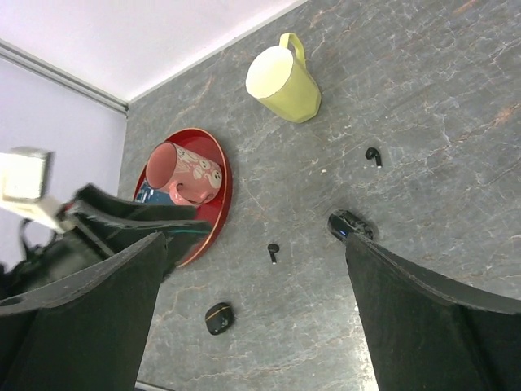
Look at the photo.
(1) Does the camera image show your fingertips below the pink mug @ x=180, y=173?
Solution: Yes.
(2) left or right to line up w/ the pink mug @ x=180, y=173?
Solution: Left!
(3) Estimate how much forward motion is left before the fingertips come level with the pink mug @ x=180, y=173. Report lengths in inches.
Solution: About 11.5 inches along the axis.
